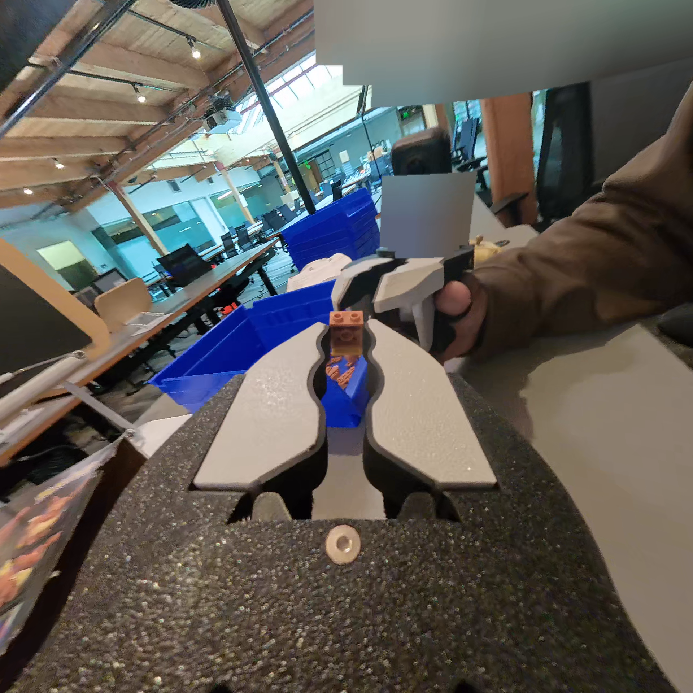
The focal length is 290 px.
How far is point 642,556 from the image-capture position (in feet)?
0.516

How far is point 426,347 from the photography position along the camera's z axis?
0.191 metres

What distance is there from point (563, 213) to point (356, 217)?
1.062 metres

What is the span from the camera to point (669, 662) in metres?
0.128

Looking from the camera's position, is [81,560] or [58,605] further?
[81,560]

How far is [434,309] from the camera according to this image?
19.9 centimetres

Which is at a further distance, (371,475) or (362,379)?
(362,379)

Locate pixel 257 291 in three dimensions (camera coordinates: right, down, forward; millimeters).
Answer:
(-1471, -912, 4786)

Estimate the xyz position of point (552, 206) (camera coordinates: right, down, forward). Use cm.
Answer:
(101.6, -68.9, 143.3)

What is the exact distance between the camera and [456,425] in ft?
0.251

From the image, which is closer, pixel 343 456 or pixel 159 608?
pixel 159 608

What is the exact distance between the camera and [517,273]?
0.284 meters

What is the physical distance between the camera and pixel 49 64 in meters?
3.120

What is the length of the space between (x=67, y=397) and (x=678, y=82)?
2.298m

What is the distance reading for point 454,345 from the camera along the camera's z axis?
256mm

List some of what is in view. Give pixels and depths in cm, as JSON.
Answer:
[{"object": "grey table", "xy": [585, 431], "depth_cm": 22.2}, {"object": "blue bin", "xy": [225, 360], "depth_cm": 49.1}, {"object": "small brown brick", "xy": [345, 339], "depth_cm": 14.2}]

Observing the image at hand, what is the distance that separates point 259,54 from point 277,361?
268.28 inches

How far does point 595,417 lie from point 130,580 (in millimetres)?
292
